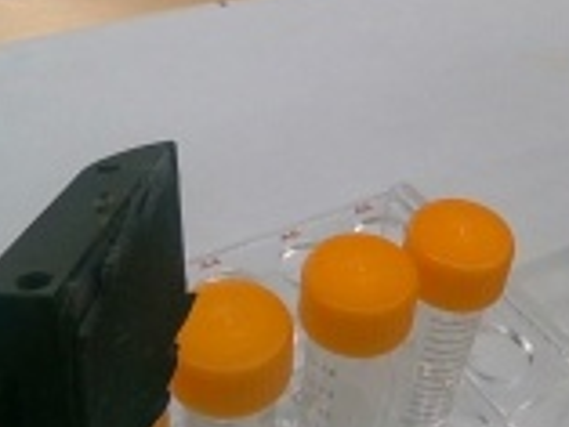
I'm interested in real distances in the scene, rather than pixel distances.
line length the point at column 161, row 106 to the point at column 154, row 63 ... 4.2 cm.
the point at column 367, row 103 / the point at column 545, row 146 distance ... 9.1 cm.
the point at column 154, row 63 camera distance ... 41.7 cm.
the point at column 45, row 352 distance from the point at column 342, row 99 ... 34.1 cm.
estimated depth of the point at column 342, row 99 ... 40.1 cm.
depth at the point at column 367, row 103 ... 39.8 cm.
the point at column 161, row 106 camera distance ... 38.6 cm.
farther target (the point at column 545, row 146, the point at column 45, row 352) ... The point at column 545, row 146.
